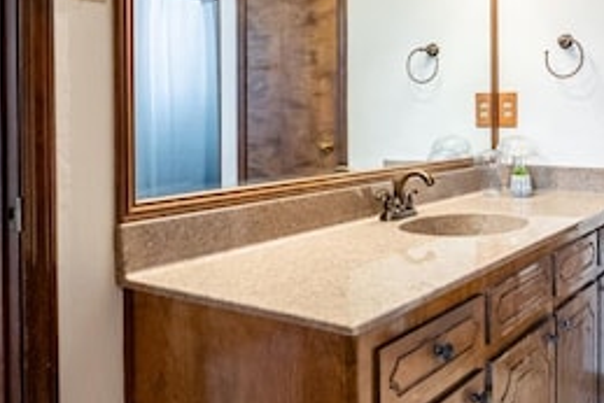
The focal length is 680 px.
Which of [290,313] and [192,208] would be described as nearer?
[290,313]

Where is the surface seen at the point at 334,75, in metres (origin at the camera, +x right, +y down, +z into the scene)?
(0.11, -0.40, 2.09)

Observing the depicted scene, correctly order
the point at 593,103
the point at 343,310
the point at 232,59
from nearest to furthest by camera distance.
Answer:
the point at 343,310
the point at 232,59
the point at 593,103

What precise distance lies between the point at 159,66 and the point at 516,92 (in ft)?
5.58

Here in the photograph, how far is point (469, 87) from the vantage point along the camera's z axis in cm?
263

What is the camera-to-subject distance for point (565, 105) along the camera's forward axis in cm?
258

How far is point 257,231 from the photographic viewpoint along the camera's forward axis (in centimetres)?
168

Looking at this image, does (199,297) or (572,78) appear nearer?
(199,297)

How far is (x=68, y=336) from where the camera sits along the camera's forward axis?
1359 mm

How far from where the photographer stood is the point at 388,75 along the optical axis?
7.48 ft

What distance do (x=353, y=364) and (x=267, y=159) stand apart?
0.85m

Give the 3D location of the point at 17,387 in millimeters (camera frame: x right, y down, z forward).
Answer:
(-494, 322, 1335)

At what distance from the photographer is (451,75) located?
8.32 feet

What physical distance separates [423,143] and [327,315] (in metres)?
1.43

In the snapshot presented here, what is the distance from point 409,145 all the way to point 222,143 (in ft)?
2.85

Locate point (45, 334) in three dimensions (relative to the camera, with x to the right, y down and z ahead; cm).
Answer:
(-45, 23, 132)

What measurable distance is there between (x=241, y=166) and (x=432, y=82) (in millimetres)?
1013

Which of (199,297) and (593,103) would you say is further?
(593,103)

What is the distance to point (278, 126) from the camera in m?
1.89

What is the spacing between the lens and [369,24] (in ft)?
7.23

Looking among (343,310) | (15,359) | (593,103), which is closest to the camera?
(343,310)

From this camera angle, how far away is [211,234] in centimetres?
156

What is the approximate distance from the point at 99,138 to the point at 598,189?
192 cm
